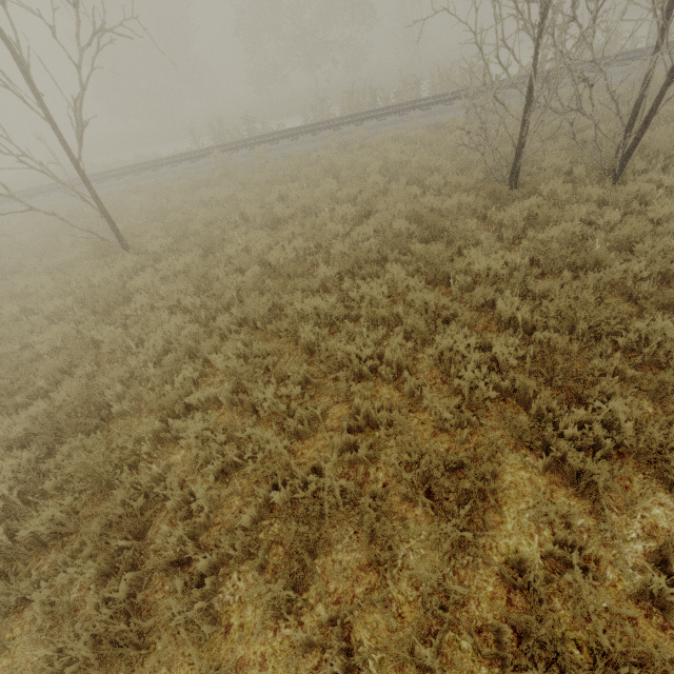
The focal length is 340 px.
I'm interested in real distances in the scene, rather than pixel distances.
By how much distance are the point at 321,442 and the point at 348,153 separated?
1276 cm

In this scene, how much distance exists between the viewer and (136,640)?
2.76m

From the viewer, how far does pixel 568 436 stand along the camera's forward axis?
332 cm

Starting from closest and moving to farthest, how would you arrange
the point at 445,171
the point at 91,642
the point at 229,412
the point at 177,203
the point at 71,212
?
the point at 91,642, the point at 229,412, the point at 445,171, the point at 177,203, the point at 71,212

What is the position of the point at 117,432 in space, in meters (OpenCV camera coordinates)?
(-3.08, 1.34, 4.73)

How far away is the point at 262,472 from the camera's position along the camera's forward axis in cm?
388

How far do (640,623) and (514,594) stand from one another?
0.82m

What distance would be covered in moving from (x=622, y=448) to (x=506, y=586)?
67.4 inches

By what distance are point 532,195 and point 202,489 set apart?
8134mm

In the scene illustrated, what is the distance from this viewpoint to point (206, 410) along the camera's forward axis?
4.77m

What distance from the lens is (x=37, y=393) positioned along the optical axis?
5.48 m

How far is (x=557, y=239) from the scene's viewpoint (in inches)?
220

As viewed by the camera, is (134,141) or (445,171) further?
(134,141)

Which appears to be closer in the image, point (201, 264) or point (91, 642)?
point (91, 642)

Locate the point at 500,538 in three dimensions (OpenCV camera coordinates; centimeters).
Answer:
(145, 178, 298)

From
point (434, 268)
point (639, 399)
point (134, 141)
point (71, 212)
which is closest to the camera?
point (639, 399)

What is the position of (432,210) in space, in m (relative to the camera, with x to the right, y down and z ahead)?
(2.28, -3.03, 8.05)

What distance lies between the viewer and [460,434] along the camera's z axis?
379 cm

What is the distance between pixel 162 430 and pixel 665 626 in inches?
203

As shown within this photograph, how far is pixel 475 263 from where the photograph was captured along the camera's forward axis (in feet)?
17.5

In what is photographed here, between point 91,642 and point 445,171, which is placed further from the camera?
point 445,171

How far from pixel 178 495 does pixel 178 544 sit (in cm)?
51

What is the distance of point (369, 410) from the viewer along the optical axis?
155 inches
